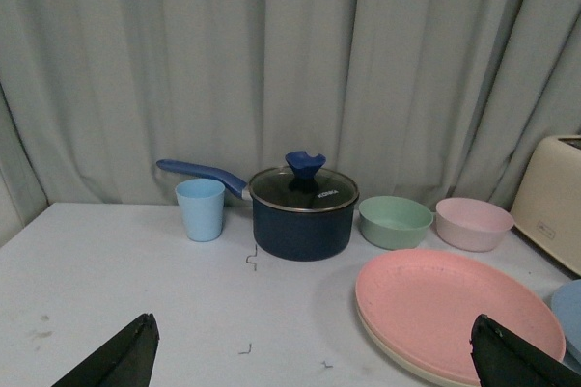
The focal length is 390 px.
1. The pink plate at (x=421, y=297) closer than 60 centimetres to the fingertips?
Yes.
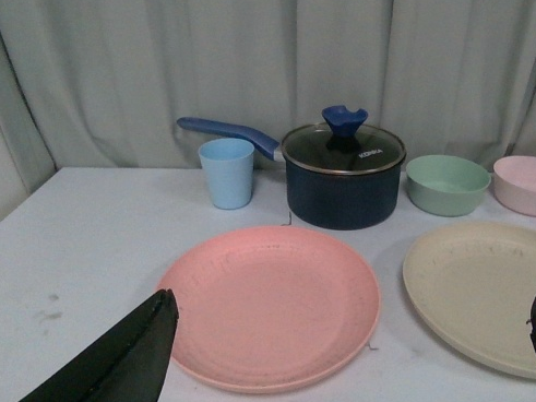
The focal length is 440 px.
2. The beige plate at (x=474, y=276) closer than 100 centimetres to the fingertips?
Yes.
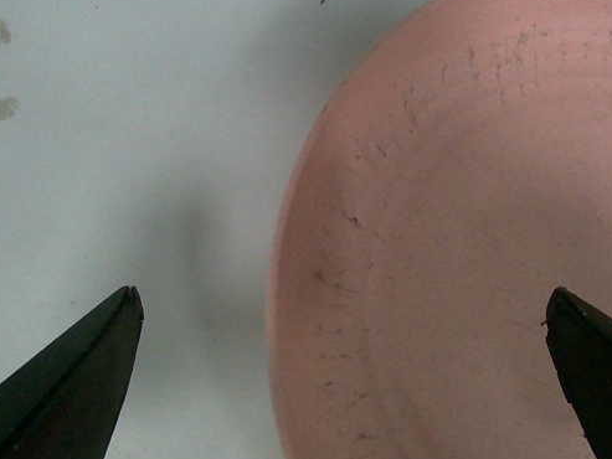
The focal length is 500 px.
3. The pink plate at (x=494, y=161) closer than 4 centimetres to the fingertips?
No.
